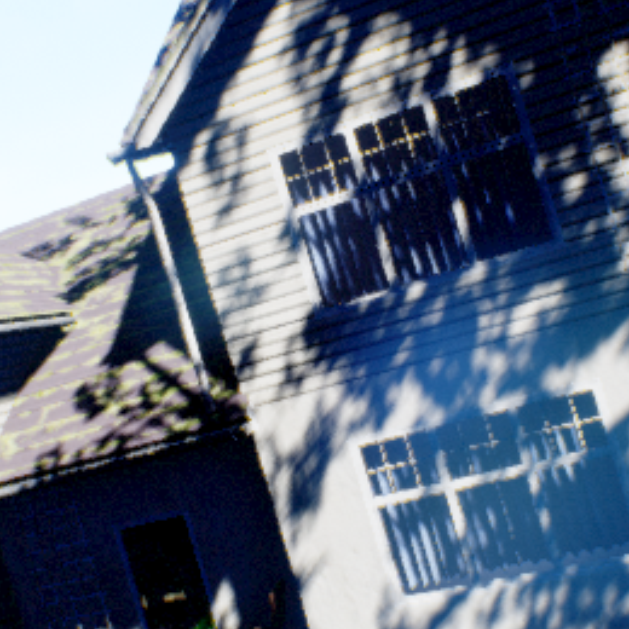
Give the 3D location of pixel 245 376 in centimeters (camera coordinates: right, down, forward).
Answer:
(-82, 73, 931)

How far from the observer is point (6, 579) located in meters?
13.4

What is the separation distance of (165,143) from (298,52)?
1.88 m

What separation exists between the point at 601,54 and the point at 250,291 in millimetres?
4628

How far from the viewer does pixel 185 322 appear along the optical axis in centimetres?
933

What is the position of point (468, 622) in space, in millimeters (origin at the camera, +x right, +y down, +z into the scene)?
(1758, 3512, 8812)

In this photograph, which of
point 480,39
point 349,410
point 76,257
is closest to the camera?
point 480,39

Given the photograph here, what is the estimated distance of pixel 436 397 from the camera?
873cm

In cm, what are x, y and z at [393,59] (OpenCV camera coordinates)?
(88, -285, 861)

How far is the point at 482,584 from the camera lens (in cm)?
877

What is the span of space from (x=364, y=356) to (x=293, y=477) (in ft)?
5.59

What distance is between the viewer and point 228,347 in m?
9.35

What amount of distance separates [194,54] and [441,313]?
3.99 meters

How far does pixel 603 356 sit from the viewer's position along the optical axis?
8.24m

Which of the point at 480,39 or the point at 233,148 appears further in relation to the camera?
the point at 233,148

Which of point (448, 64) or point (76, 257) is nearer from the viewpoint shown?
point (448, 64)

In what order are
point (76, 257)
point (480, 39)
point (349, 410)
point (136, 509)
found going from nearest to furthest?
point (480, 39)
point (349, 410)
point (136, 509)
point (76, 257)

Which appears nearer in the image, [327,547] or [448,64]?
[448,64]

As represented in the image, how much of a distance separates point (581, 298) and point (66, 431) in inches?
262

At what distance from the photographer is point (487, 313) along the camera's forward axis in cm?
853

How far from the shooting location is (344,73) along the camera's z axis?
8761 millimetres

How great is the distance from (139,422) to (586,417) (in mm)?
5374

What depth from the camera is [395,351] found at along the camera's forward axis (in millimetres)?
8819
